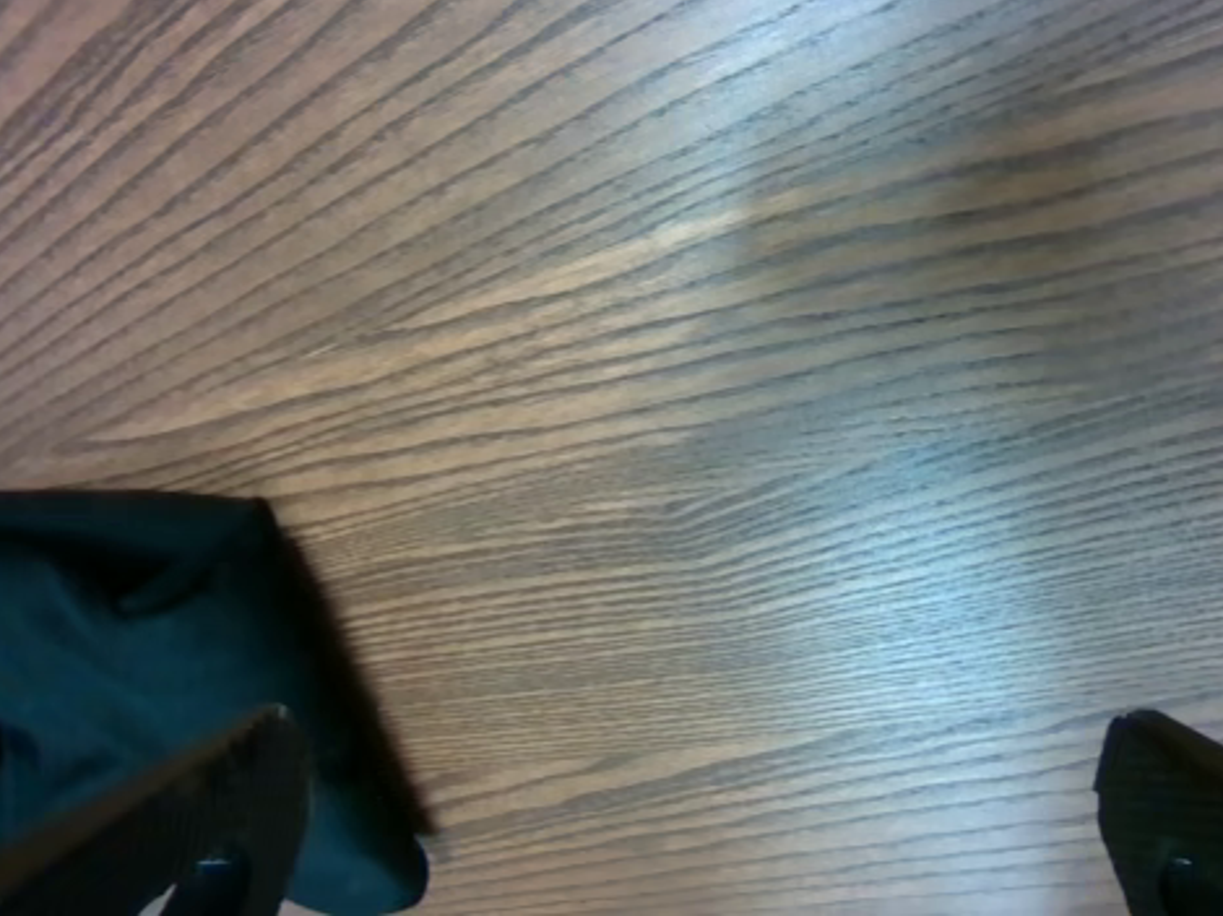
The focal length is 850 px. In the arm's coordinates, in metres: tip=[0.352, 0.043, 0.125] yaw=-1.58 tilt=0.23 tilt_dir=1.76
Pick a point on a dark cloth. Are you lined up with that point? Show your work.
Dark cloth: at (100, 618)
Spot straight below the gripper: (823, 348)
Offset right in the image ≈ -0.235 m
Offset up in the image ≈ -0.110 m
Image right, in the arm's axes = (cos(yaw), sin(yaw)) = (cos(-1.58), sin(-1.58)) = (-0.009, -1.000)
Image up, in the arm's axes = (-sin(yaw), cos(yaw)) = (1.000, -0.009)
Move = offset right * image right + offset up * image up = -0.235 * (-0.009, -1.000) + (-0.110) * (1.000, -0.009) = (-0.108, 0.236) m
New position = tip + move = (0.352, 0.043) + (-0.108, 0.236) = (0.244, 0.279) m
Distance to move = sqrt((-0.108)^2 + 0.236^2) = 0.260 m
Lined up (within 0.02 m)? 0.260 >= 0.02, so no
